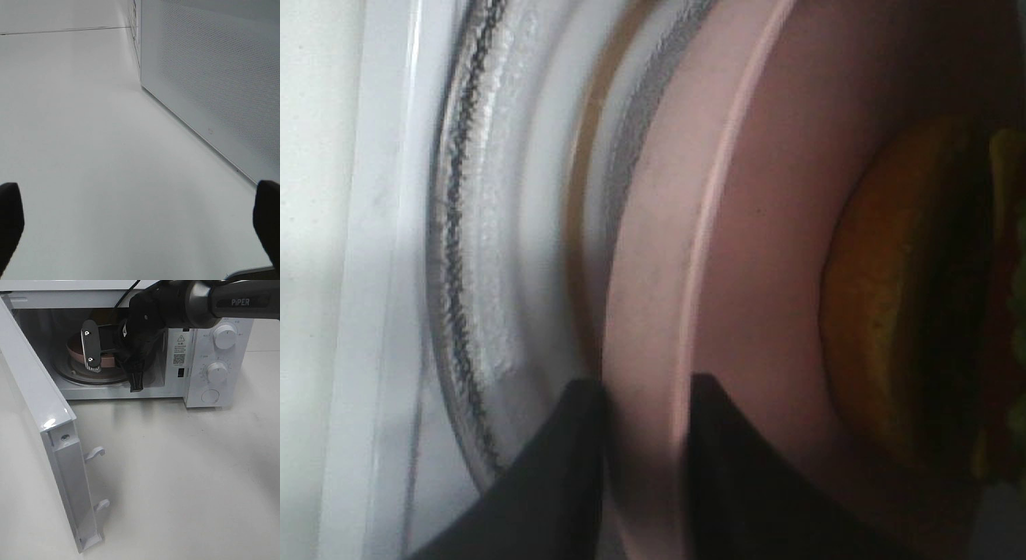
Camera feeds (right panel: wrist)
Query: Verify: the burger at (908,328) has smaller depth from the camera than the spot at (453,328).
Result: Nope.
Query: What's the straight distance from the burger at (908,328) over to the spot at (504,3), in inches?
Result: 4.7 inches.
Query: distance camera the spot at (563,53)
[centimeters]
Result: 13.9 centimeters.
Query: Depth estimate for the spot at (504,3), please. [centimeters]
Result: 12.7 centimeters.
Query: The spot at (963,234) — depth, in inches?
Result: 6.8 inches.
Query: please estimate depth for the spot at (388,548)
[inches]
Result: 5.4 inches.
